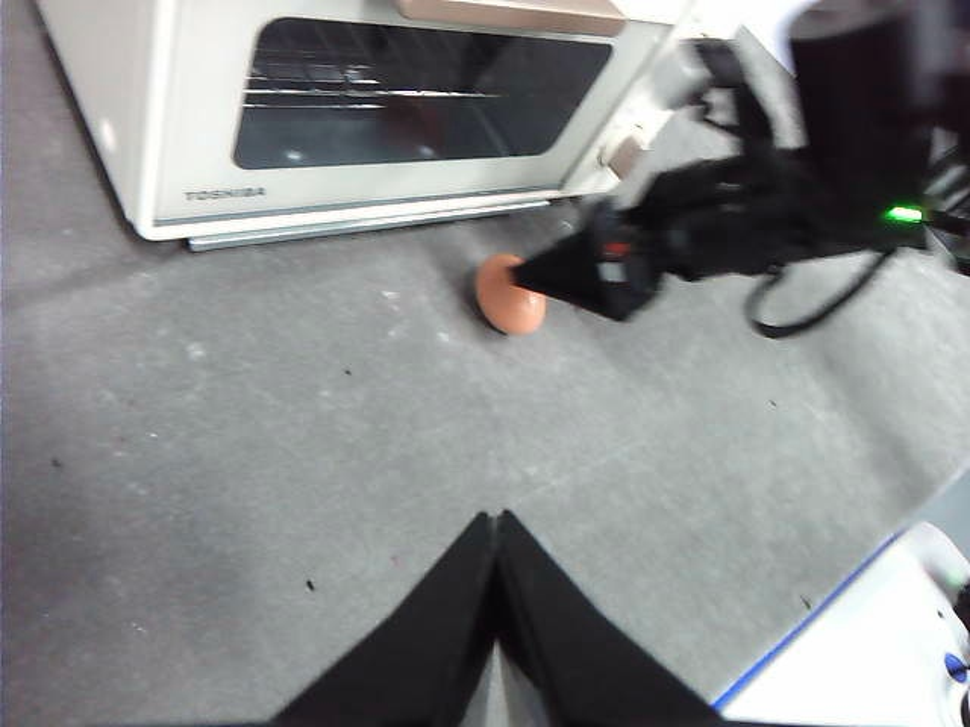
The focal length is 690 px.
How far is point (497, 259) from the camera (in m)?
0.46
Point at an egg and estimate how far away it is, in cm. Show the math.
Pixel: (506, 297)
Edge pixels: (484, 260), (530, 332)
Span in pixels = √((530 - 484)² + (332 - 260)²) = 85 px
Real span ≈ 5.7 cm
Distance from the camera = focal length × real span / span in pixels = 690 × 5.7 / 85 = 46.3 cm
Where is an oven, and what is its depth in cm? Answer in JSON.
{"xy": [182, 121], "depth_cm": 30.5}
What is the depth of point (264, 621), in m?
0.31
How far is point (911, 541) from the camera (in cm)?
52.7
